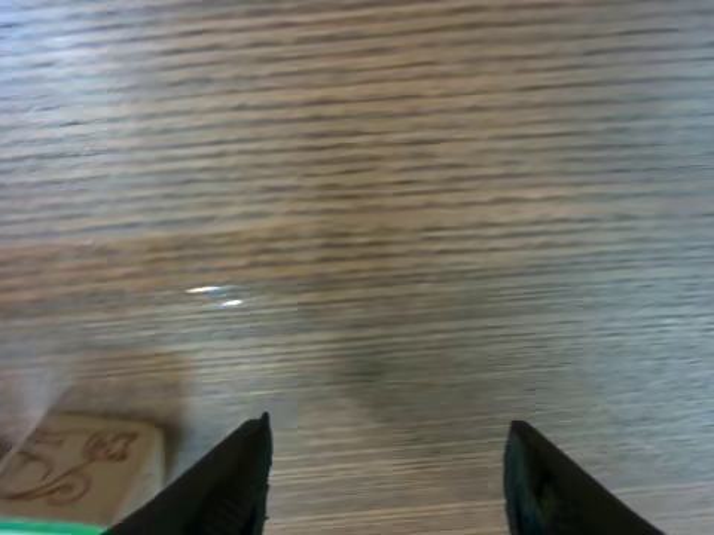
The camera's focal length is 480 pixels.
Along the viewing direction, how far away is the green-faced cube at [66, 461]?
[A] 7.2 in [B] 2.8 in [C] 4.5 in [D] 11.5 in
[C] 4.5 in
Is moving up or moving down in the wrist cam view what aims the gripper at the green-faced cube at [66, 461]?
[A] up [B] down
[B] down
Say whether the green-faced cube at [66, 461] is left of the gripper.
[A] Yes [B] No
[A] Yes
